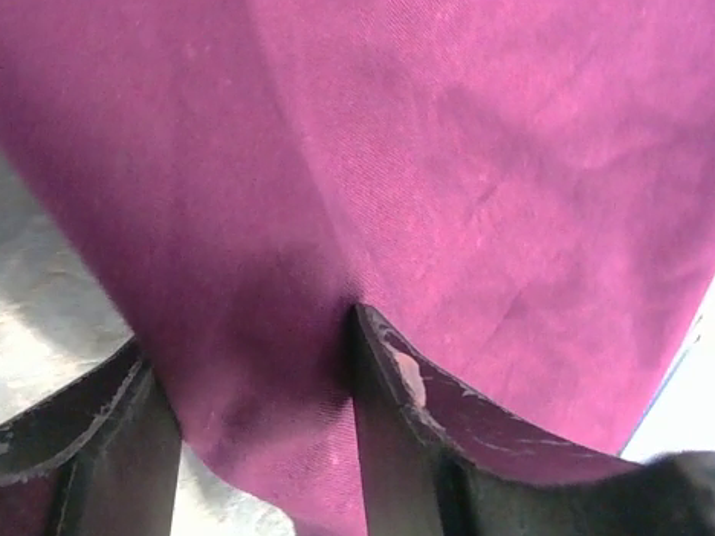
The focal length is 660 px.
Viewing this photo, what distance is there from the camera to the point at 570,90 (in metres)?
0.203

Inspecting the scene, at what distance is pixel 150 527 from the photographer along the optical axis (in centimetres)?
8.5

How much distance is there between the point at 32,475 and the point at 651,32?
0.229 meters

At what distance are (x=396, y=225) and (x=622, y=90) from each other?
0.105 metres

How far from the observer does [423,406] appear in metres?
0.091

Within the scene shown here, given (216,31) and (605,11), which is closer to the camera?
(216,31)

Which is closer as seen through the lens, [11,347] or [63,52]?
[63,52]

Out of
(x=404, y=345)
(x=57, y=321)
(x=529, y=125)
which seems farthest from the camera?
(x=529, y=125)

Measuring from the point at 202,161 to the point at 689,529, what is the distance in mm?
110

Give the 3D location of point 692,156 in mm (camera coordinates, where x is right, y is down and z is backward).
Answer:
(129, -44, -272)

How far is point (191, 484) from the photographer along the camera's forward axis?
0.220 meters

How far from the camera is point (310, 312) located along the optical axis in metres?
0.147

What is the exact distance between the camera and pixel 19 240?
14.9 cm

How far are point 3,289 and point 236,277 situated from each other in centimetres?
6.2

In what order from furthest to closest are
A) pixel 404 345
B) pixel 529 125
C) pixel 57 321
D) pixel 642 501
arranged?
pixel 529 125
pixel 57 321
pixel 404 345
pixel 642 501

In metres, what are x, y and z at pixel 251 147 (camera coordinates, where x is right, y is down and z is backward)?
(-0.022, -0.025, -0.133)

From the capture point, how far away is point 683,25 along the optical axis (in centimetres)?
23.8

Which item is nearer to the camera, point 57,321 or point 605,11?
point 57,321

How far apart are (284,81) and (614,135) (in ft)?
0.444

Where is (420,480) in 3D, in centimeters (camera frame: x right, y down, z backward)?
(0.6, 2.0, -6.6)

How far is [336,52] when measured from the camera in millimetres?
143

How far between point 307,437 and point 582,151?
0.129 meters

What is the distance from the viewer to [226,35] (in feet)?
0.415
